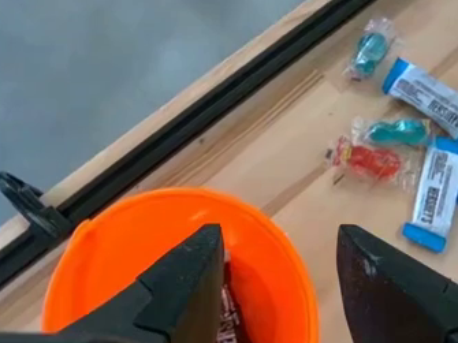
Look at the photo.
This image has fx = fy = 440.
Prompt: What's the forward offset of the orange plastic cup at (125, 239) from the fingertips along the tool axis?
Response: 13.9 cm

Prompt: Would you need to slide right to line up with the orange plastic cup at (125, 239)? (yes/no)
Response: no

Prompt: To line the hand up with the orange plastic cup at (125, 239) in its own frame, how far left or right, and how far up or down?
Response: 8.3 cm left / 7.5 cm down

